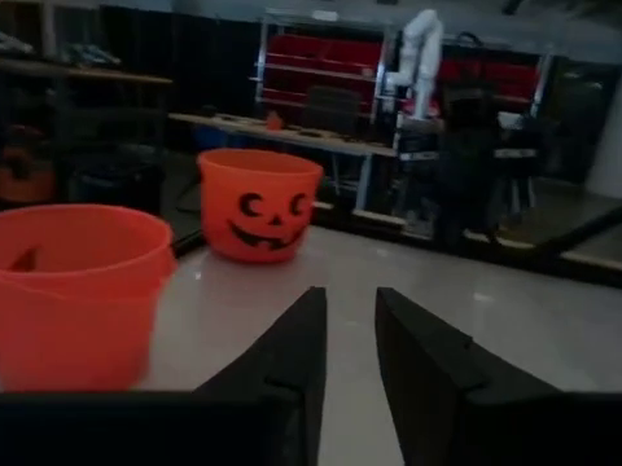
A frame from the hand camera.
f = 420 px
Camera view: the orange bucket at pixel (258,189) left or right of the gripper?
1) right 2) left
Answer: 2
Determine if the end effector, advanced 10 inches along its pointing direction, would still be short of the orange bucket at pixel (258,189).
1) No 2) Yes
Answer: 2
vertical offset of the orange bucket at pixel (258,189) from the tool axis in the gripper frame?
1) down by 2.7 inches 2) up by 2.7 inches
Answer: 1
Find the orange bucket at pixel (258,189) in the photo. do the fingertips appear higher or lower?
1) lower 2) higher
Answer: 1
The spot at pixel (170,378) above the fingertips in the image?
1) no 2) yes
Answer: 1
